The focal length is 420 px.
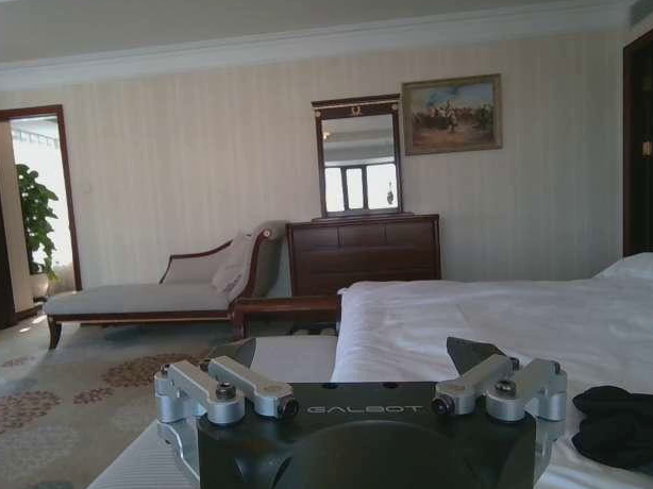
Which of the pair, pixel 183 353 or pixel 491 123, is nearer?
pixel 183 353

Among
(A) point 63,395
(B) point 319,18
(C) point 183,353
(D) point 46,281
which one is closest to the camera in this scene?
(A) point 63,395

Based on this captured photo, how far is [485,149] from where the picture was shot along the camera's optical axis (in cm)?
350.2

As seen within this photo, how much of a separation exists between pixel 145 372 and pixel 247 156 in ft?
6.49

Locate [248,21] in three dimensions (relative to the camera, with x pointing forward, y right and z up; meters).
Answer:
(3.327, -0.619, 1.764)

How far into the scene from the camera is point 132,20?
3187mm

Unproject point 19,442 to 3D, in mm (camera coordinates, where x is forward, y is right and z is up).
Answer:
(1847, -1364, -883)

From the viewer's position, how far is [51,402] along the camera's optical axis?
224.6cm

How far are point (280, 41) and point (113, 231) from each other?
2.28 m

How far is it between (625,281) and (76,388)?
111.15 inches

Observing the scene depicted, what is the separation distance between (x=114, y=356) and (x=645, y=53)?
447.7cm

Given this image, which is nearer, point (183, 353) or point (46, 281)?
point (183, 353)

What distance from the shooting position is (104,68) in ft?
12.40

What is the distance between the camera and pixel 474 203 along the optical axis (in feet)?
11.65

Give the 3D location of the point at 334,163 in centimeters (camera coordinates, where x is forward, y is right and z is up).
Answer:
(360.5, 6.8, 69.5)

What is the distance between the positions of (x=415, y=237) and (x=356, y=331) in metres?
2.11

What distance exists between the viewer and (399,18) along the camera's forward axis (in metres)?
3.43

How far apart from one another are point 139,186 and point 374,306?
3.19 metres

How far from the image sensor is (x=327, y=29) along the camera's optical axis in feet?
11.57

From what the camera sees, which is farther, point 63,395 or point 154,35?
point 154,35

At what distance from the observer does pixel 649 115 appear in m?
3.19

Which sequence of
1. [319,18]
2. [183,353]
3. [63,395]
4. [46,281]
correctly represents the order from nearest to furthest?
[63,395], [183,353], [319,18], [46,281]

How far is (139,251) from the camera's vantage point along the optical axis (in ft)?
12.76
